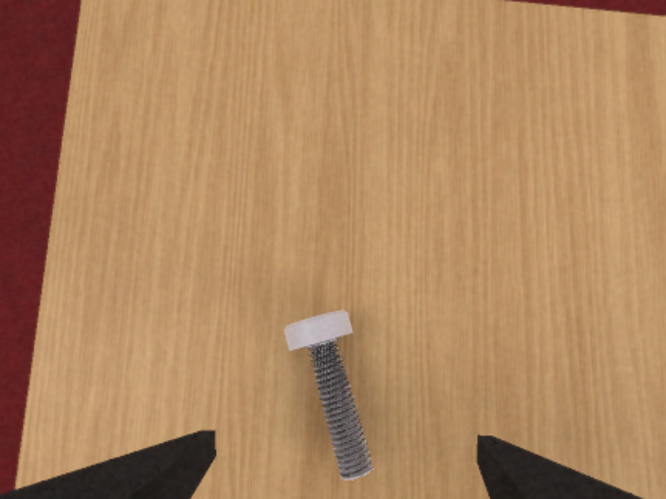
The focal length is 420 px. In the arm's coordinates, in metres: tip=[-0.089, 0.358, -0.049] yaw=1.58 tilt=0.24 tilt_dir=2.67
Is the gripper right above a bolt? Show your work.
Bolt: at (334, 388)
Spot straight below the gripper: (340, 417)
Offset right in the image: about -0.003 m
Offset up in the image: about 0.013 m
Image right, in the arm's axes = (cos(yaw), sin(yaw)) = (cos(1.58), sin(1.58)) = (-0.009, 1.000)
Image up, in the arm's axes = (-sin(yaw), cos(yaw)) = (-1.000, -0.009)
Move = offset right * image right + offset up * image up = -0.003 * (-0.009, 1.000) + 0.013 * (-1.000, -0.009) = (-0.013, -0.003) m
Target = tip + move = (-0.089, 0.358) + (-0.013, -0.003) = (-0.102, 0.355) m
Length of the move = sqrt((-0.013)^2 + (-0.003)^2) = 0.013 m
Lined up (within 0.02 m)? 0.013 < 0.02, so yes
